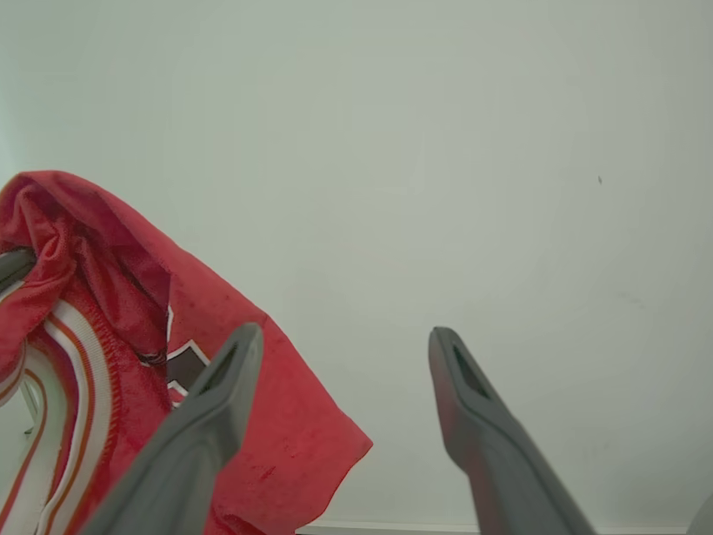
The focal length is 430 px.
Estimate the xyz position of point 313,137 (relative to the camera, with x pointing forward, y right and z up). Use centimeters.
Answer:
(61.4, -6.3, 18.5)

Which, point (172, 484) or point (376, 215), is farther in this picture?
point (376, 215)

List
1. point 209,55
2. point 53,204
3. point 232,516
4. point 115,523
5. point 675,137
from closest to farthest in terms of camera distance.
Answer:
1. point 115,523
2. point 53,204
3. point 232,516
4. point 675,137
5. point 209,55

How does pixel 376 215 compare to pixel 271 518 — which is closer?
pixel 271 518

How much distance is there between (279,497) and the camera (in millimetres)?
228

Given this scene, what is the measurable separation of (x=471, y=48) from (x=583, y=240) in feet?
0.909

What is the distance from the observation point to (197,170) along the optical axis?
0.682 m

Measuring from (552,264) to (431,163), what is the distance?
0.206m

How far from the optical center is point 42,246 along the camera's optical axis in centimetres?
19.6

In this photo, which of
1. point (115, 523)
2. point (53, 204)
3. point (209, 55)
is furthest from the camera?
point (209, 55)

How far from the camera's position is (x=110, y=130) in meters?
0.712

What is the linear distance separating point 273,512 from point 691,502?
0.642m

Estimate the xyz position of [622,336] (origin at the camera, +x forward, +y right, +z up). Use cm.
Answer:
(54.9, 34.4, -9.0)

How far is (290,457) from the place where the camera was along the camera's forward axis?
0.754ft

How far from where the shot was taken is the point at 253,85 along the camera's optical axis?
622mm

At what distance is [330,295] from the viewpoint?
659 mm

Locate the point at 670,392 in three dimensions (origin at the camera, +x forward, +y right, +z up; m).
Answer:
(0.546, 0.409, -0.163)

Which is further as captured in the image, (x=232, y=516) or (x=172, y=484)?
(x=232, y=516)

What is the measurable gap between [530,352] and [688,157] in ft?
0.985

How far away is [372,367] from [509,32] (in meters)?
0.491

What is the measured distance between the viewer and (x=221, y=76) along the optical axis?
0.632 meters

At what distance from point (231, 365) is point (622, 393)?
2.051ft

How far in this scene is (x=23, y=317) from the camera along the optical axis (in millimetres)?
184
